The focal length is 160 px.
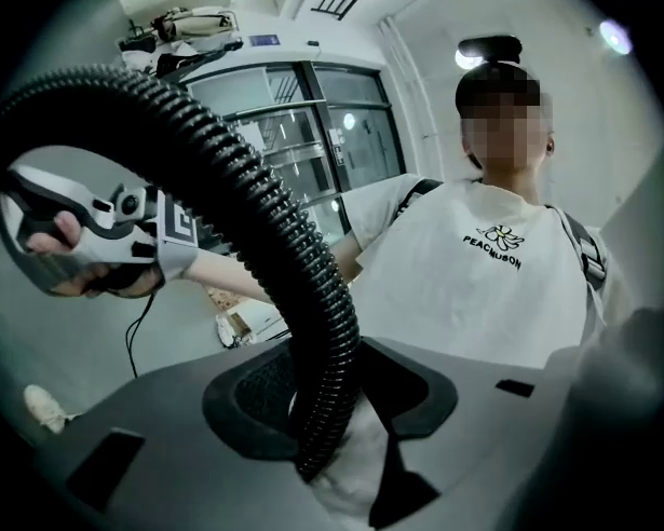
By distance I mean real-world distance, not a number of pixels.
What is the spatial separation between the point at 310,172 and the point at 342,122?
4.077 ft

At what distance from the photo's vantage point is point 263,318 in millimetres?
2306

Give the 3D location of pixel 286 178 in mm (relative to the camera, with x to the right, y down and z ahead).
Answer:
(-683, -1312, 2225)

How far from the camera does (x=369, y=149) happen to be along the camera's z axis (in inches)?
109.70

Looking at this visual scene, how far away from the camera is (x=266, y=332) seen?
2163 millimetres

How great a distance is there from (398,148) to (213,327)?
4.674 metres

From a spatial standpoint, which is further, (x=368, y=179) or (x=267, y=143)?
(x=368, y=179)

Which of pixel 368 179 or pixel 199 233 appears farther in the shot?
pixel 368 179

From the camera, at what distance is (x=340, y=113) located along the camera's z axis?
228.9 centimetres

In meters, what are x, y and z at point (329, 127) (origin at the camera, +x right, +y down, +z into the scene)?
(-0.026, -2.241, 2.163)

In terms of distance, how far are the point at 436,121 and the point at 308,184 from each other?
3136 mm

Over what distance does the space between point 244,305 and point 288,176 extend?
79.18 inches

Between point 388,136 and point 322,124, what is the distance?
1.661 metres

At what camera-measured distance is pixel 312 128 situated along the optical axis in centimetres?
212.0

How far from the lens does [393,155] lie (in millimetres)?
3074

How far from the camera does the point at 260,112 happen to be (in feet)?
5.575

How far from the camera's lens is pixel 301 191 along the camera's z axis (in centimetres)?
239.8

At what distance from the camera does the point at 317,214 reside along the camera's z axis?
2.672 metres

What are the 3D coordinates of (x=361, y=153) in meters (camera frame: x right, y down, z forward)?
(0.571, -2.151, 2.736)

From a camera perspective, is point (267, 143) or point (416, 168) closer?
point (267, 143)

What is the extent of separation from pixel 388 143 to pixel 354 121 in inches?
36.07
